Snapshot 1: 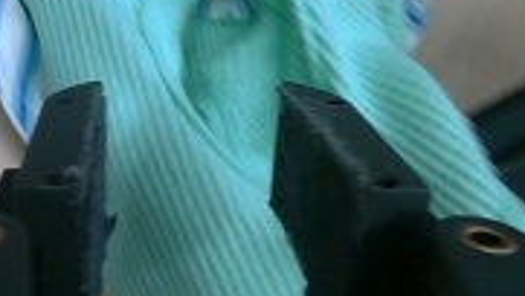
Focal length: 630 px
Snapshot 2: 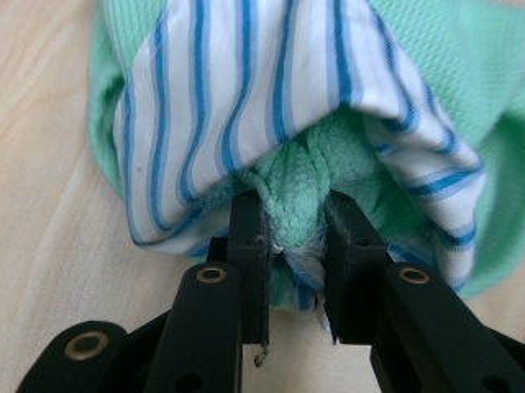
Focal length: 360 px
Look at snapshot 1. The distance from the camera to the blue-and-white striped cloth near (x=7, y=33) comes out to 15.3 cm.
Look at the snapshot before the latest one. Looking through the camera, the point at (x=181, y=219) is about 14.1 cm away.
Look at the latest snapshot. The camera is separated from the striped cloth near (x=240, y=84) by 8.9 cm.
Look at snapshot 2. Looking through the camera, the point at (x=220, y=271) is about 7.2 cm away.
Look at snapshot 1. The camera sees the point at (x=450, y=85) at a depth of 22.6 cm.
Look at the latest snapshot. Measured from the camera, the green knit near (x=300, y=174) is 9.8 cm away.
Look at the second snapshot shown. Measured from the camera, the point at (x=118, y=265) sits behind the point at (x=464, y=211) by 3.8 cm.
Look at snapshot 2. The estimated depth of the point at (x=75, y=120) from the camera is 13.3 cm.
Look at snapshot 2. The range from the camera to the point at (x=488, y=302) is 13.0 cm.
